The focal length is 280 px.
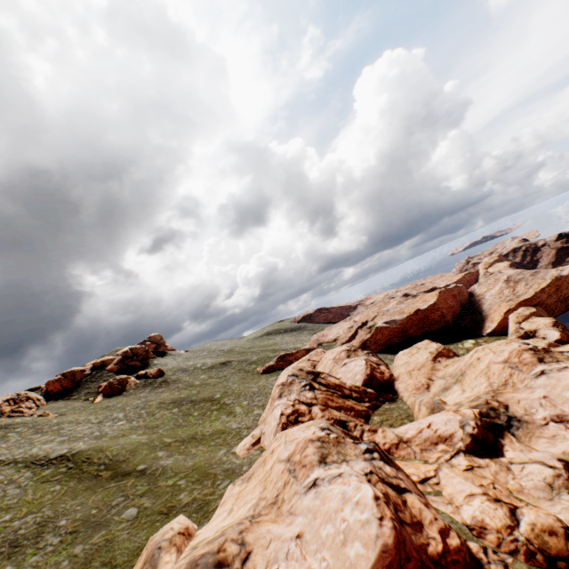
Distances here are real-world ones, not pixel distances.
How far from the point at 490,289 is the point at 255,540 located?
269 ft

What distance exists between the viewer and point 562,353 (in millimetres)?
31453

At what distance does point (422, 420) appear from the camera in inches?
1190

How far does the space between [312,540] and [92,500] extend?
22641 mm

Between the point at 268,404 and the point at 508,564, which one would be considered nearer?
the point at 508,564

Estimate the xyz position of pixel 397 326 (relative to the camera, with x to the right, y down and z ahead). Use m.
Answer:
(25.85, 9.63, 64.88)

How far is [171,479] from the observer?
28.1 m

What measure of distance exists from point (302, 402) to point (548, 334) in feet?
144

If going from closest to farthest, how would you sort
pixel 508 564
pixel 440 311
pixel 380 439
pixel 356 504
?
pixel 356 504
pixel 508 564
pixel 380 439
pixel 440 311

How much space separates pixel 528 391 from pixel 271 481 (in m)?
27.3

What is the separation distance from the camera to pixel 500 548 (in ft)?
56.1

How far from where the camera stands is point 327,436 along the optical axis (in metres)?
22.2

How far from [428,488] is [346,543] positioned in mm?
12470

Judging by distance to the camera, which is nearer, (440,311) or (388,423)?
(388,423)

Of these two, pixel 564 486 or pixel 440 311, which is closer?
pixel 564 486

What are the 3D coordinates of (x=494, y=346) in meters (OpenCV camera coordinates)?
(26.86, 7.89, 36.34)

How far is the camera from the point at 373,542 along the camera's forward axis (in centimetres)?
1341

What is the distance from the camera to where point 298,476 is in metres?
20.1

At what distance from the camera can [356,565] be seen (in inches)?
523

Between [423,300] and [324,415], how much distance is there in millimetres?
51427

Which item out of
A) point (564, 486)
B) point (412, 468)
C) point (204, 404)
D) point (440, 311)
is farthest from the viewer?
point (440, 311)

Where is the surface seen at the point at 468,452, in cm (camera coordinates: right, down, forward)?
(1625, 1484, 2506)

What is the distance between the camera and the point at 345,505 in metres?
15.6
